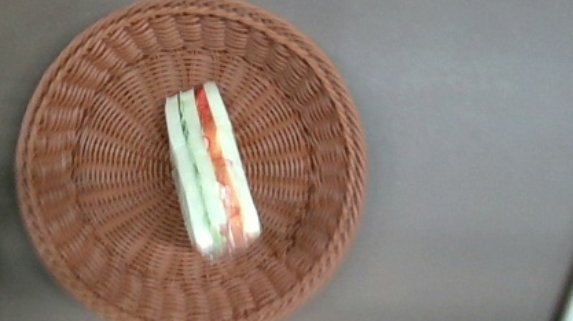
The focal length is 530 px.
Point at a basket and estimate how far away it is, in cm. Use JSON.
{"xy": [85, 180], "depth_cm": 48.2}
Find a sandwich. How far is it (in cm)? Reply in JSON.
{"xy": [213, 172], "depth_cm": 40.4}
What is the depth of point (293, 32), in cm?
43.0
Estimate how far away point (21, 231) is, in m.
0.50
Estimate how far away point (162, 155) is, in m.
0.48
